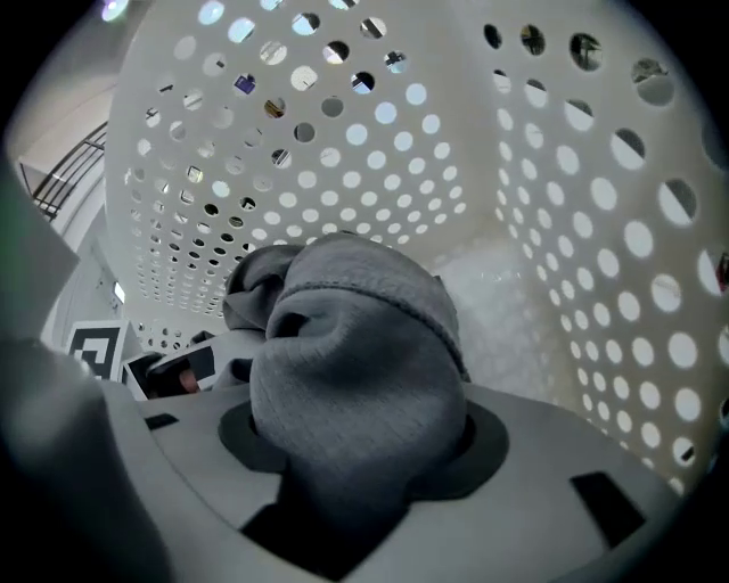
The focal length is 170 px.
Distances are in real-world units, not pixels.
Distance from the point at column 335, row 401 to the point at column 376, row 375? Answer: 18 mm.
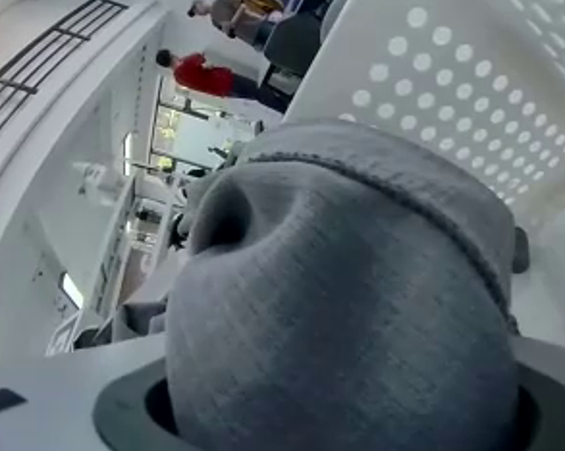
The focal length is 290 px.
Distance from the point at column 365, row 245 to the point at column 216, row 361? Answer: 43 mm.
